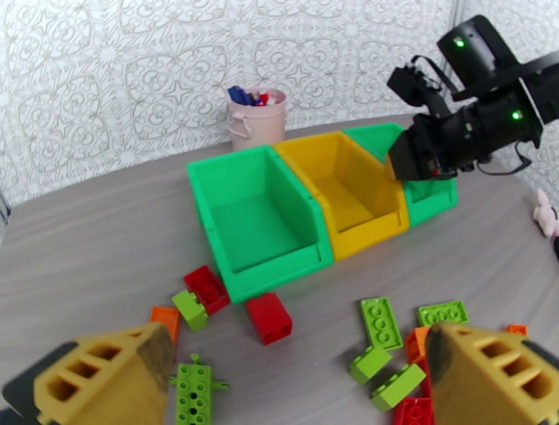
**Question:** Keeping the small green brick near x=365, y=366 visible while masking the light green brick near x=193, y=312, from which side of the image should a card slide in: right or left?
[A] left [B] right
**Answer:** [A]

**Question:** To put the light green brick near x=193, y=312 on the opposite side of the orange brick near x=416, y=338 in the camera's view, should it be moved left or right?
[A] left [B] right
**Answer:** [B]

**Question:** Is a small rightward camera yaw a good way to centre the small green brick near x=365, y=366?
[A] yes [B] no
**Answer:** [A]

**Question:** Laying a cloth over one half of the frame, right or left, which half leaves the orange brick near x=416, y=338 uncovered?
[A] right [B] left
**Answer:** [B]

